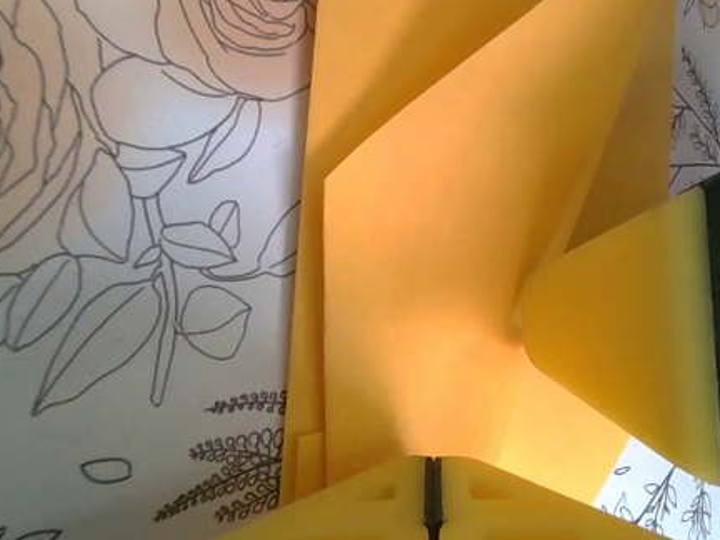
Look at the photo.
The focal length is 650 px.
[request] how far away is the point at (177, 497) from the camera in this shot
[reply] 8.2cm
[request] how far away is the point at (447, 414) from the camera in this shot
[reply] 10.2cm
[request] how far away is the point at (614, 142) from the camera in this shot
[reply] 12.7cm
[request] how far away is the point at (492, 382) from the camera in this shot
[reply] 10.7cm
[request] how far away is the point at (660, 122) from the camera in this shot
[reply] 13.6cm
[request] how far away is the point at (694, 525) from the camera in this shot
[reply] 15.3cm
